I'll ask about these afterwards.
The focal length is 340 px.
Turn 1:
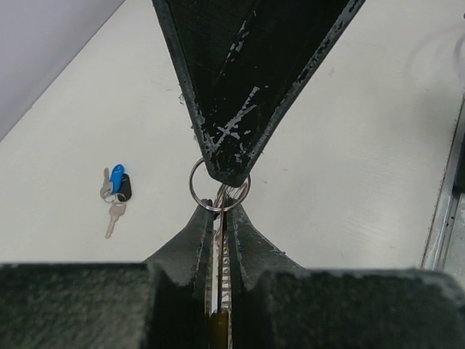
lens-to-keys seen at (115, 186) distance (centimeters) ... 48.0
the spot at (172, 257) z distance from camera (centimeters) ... 8.2
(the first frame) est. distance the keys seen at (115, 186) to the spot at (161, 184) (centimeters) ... 7.1
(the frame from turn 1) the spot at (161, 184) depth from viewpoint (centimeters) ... 46.7
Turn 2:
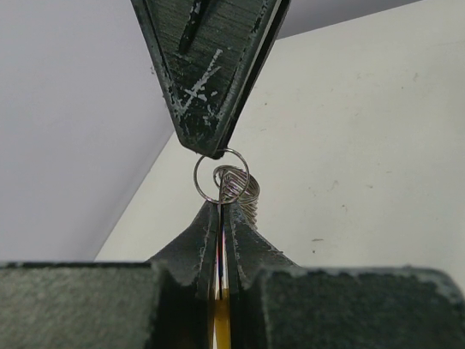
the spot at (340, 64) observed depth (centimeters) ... 61.6
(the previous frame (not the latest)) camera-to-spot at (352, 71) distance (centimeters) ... 47.8
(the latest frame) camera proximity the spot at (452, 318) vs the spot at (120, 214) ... spot at (452, 318)
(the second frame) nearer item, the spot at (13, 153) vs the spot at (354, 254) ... spot at (354, 254)
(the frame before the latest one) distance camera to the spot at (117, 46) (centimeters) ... 67.2
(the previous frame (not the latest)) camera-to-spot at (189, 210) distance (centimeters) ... 43.3
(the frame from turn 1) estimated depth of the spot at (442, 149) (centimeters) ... 38.6
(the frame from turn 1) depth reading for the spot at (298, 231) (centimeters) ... 38.1
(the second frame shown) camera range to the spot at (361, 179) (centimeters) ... 45.2
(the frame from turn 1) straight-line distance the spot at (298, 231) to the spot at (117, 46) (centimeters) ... 53.6
